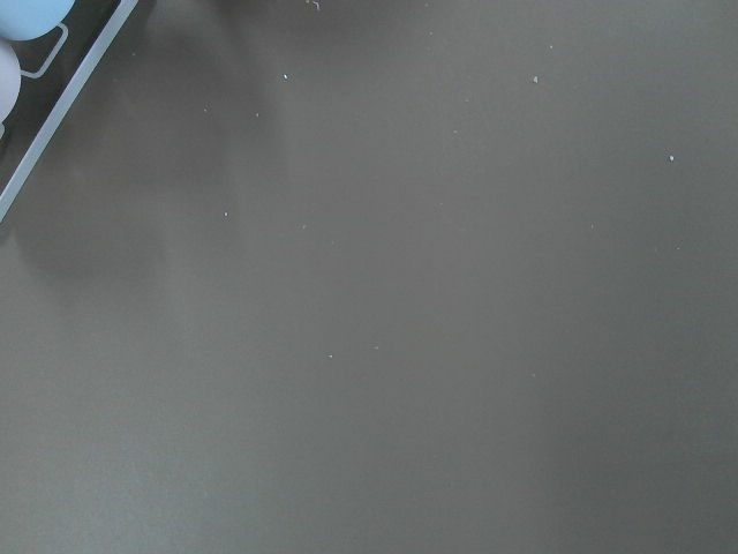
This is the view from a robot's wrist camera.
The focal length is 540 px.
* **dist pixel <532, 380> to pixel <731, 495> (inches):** 7
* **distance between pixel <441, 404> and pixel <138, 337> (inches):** 9
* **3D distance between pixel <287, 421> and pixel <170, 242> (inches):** 6
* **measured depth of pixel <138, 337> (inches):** 16
